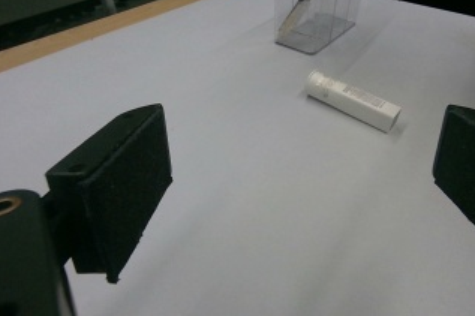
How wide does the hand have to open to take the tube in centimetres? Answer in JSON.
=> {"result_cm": 2.3}
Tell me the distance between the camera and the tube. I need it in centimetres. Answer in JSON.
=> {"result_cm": 29.3}
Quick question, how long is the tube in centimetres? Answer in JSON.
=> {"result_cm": 9.0}
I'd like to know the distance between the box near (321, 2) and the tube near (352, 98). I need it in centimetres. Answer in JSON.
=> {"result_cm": 13.6}
